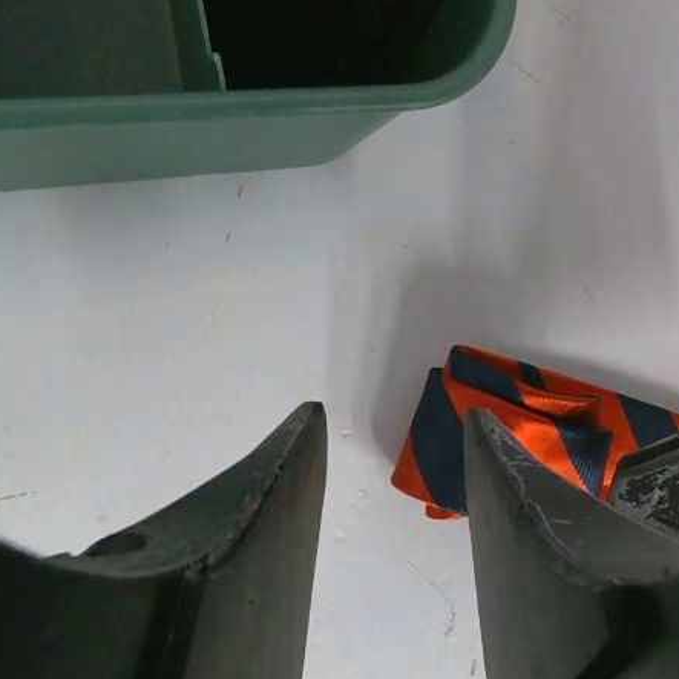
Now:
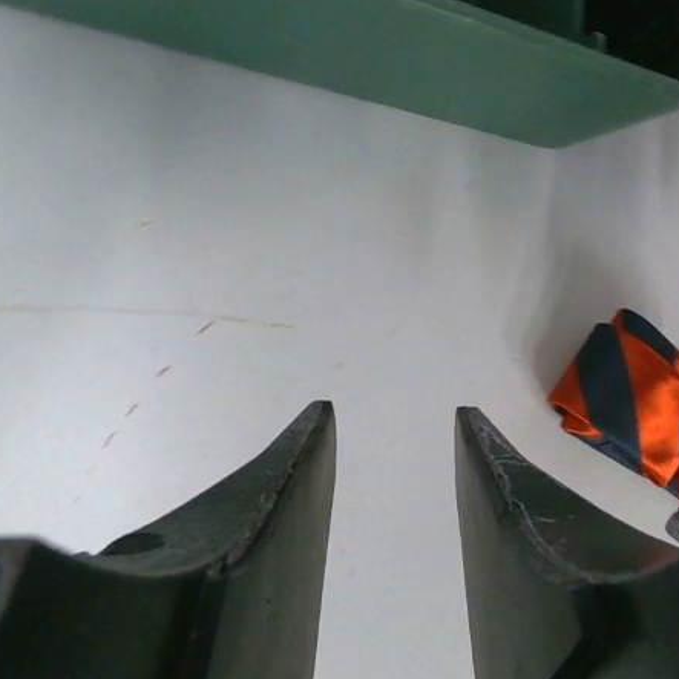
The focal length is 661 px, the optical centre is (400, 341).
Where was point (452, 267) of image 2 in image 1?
[229, 349]
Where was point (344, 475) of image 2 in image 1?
hidden
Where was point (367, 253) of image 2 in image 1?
[105, 370]
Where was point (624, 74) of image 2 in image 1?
[260, 107]
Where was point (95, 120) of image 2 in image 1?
out of view
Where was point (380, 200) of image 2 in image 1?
[106, 297]
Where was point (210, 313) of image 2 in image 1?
out of view
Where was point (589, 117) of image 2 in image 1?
[309, 137]
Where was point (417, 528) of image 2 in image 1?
hidden
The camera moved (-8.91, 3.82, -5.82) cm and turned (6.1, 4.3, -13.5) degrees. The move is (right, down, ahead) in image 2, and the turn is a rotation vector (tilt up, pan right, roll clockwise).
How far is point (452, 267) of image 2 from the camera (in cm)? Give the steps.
Same point in image 1: (229, 349)
Lens distortion: small
Corrected for the turn = (229, 349) rotated by (-6.1, -4.3, 13.5) degrees = (169, 373)
Shift in x = 169 - 452 = -283 px
Pixels from centre = 169 - 400 = -231 px
Depth = (focal length * move right - pixels from centre * move ahead) / shift = (661 * (-8.91) - (-231) * (-5.82)) / (-283) = (-5889.51 - 1344.42) / (-283) = -7233.93 / (-283) = 25.6 cm
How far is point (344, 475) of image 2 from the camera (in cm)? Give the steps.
Same point in image 1: hidden, so can't triangulate
Estimated depth: about 23.5 cm
